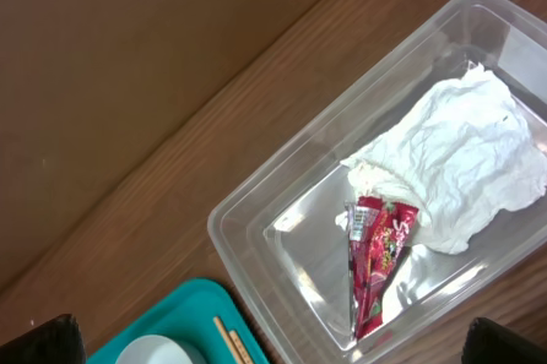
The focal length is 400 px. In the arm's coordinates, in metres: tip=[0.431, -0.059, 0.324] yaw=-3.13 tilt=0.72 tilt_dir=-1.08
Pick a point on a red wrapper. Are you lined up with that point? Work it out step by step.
Red wrapper: pixel (382, 222)
Spot straight below the gripper: (398, 289)
Error right in the image ≈ -0.006 m
Error up in the image ≈ 0.062 m
Image right, in the arm's axes = (cos(yaw), sin(yaw)) = (cos(-3.13), sin(-3.13)) = (-1.000, -0.012)
Image up, in the arm's axes = (-sin(yaw), cos(yaw)) = (0.012, -1.000)
Move = error right · image right + error up · image up = -0.006 · (-1.000, -0.012) + 0.062 · (0.012, -1.000) = (0.007, -0.062) m
New position = tip + move = (0.431, -0.059) + (0.007, -0.062) = (0.438, -0.121) m
Length of the move = √(0.007² + (-0.062)²) = 0.062 m
Lined up (within 0.02 m)? 0.062 ≥ 0.02, so no
